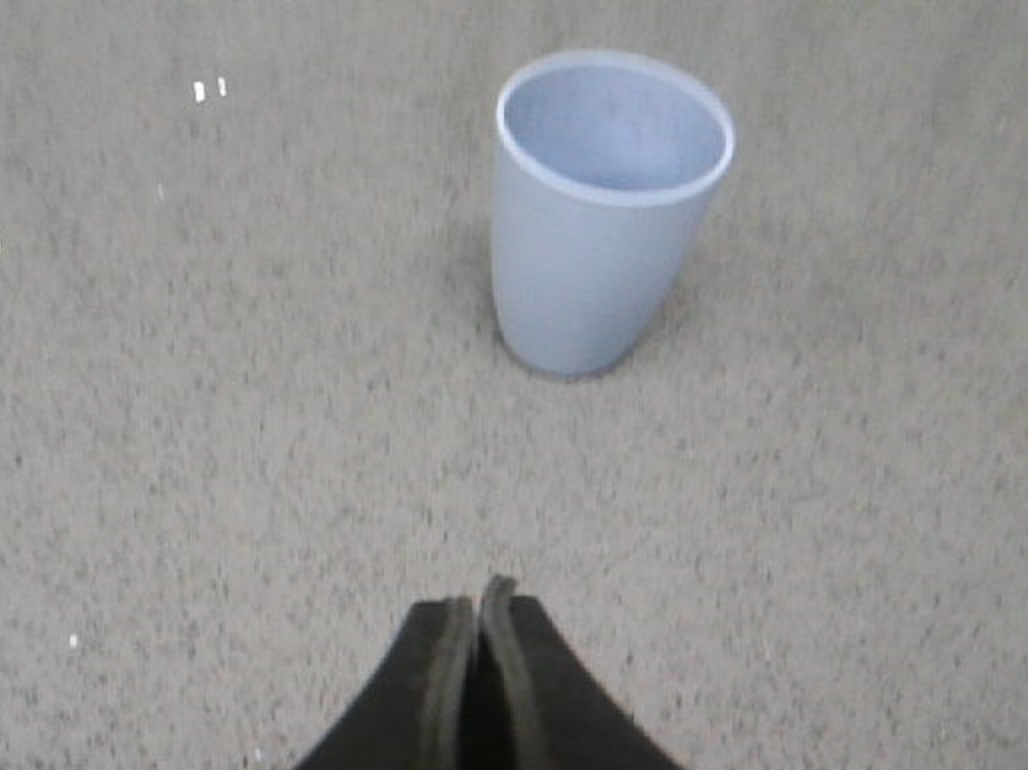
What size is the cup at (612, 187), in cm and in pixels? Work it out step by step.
Actual size ≈ 11.5 cm
Endpoints: (606, 366), (618, 53)
Size in pixels = sqrt((618 - 606)^2 + (366 - 53)^2) = 313 px
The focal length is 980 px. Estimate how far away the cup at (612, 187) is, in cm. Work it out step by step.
Distance = focal length * actual size / size in pixels = 980 * 11.5 / 313 = 36.0 cm
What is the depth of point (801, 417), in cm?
39.2
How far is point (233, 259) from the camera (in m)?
0.41
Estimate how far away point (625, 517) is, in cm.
35.7
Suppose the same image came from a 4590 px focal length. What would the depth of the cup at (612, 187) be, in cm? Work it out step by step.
Distance = focal length * actual size / size in pixels = 4590 * 11.5 / 313 = 168.6 cm
